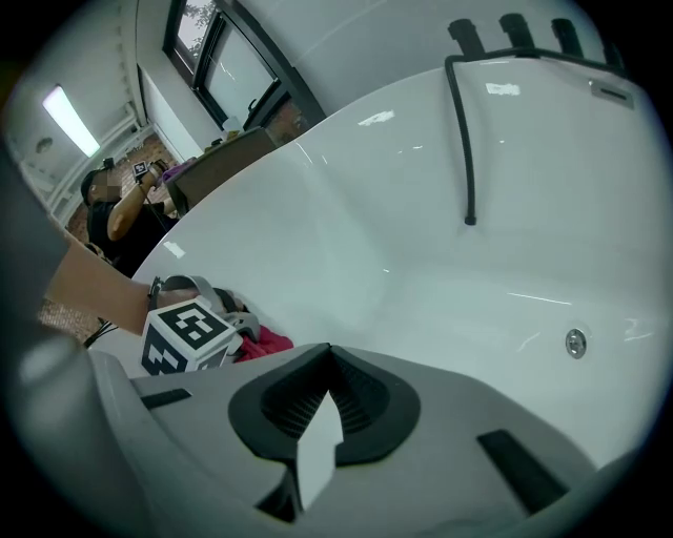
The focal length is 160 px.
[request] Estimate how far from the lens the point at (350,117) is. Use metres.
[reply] 0.26 metres or so.
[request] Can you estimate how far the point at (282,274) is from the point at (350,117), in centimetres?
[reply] approx 37 centimetres
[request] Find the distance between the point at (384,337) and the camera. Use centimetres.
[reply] Estimated at 35 centimetres.
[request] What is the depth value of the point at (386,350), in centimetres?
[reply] 34 centimetres from the camera.
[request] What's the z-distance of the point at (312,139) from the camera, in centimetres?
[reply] Somewhere near 35 centimetres.
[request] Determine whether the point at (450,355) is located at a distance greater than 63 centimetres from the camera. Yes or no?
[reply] No
